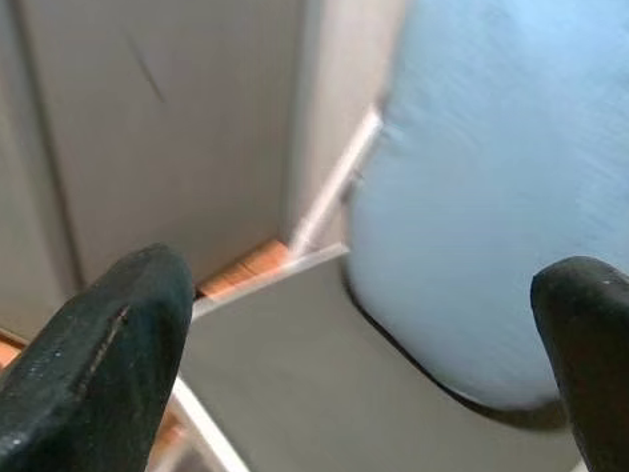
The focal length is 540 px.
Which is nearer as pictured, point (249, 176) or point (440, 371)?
point (440, 371)

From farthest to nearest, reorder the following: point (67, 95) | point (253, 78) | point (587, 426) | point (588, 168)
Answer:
point (253, 78) > point (67, 95) > point (588, 168) > point (587, 426)

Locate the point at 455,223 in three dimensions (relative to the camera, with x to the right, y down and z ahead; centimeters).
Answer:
(12.1, -1.1, 46.5)

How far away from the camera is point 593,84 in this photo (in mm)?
388

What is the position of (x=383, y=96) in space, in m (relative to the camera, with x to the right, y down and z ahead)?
(0.066, -0.134, 0.521)

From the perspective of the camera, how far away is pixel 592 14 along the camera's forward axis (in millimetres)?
388

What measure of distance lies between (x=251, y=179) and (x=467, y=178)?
0.471m

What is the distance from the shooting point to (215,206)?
32.59 inches

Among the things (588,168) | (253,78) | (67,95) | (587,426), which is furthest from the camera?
(253,78)

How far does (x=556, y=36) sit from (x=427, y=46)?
0.111 m

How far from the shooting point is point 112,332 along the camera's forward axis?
6.8 centimetres

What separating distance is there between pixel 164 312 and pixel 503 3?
1.427 feet

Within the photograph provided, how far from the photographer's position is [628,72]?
37.5cm

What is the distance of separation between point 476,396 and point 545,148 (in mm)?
226

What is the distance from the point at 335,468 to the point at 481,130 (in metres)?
0.304

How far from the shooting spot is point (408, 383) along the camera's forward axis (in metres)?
0.512

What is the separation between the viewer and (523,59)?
16.50 inches

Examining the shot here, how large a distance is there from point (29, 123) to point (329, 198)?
330 millimetres

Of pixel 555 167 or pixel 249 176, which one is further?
pixel 249 176

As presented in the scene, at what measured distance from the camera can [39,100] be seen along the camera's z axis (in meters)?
0.523

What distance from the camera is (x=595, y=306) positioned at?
83mm

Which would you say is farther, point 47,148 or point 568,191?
point 47,148

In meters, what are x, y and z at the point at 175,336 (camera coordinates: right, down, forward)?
(-0.023, 0.017, 0.091)
